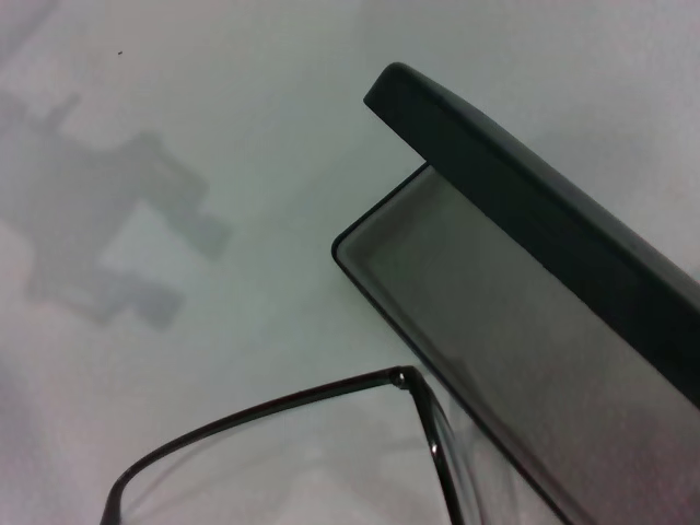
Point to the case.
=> <525, 318>
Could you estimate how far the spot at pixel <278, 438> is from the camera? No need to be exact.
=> Approx. 0.24 meters.
